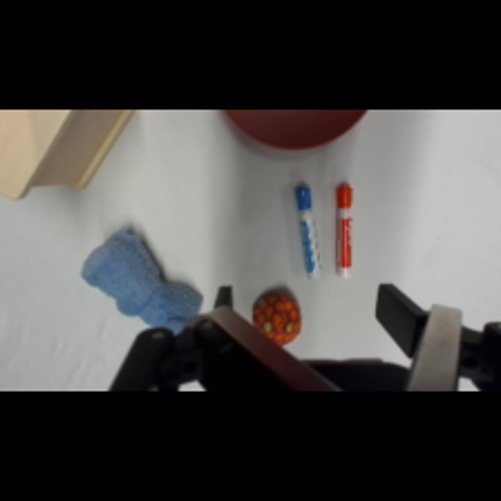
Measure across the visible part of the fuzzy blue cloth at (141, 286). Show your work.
Real size ≈ 6.3 cm
Opposite edges: (122, 309), (157, 269)
Size in pixels = √((157 − 122)² + (309 − 269)²) = 53 px
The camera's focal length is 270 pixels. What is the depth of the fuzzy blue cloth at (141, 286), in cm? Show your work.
Depth = focal length × real size ÷ size in pixels = 270 × 6.3 ÷ 53 = 32.1 cm
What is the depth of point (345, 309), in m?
0.39
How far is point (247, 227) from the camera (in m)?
0.36
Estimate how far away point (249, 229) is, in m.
0.36
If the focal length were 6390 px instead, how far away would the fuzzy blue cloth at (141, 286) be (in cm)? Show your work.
Depth = focal length × real size ÷ size in pixels = 6390 × 6.3 ÷ 53 = 759.6 cm
